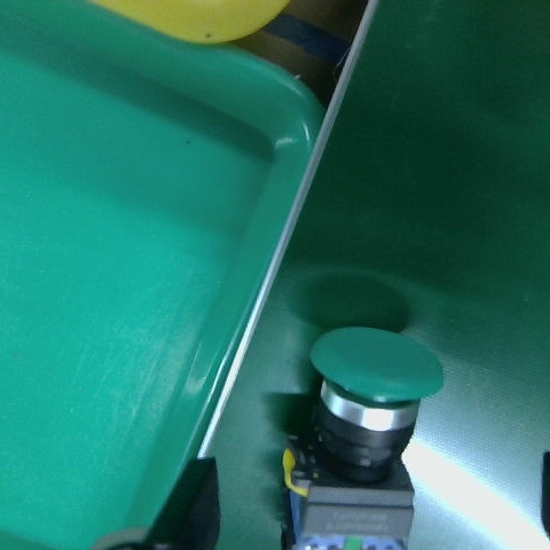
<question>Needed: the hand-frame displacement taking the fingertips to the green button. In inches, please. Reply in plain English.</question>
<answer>Go 0.1in to the right, 1.2in up and 0.1in back.</answer>
